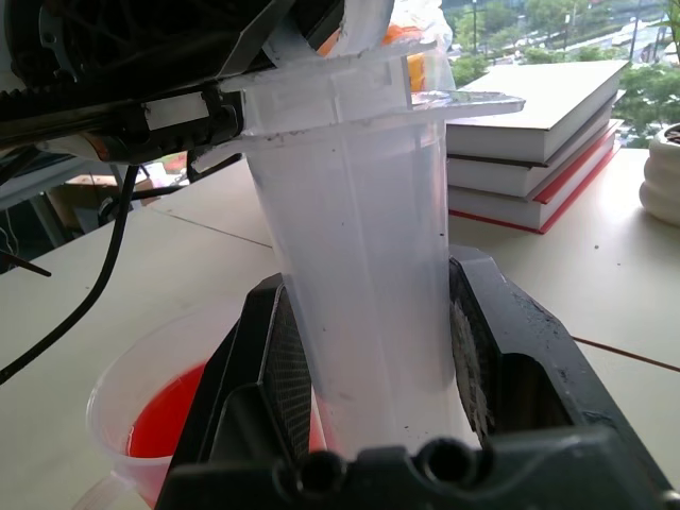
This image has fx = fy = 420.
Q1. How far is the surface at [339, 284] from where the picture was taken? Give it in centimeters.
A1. 7.8 cm

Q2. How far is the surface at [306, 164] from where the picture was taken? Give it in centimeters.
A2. 7.0 cm

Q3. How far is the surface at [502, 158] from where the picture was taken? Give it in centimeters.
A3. 35.9 cm

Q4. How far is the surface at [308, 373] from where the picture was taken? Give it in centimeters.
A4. 9.3 cm

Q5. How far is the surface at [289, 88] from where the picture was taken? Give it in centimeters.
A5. 6.8 cm

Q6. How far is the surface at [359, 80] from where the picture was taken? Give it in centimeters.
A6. 6.7 cm

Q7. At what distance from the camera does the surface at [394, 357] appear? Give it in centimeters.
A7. 8.5 cm

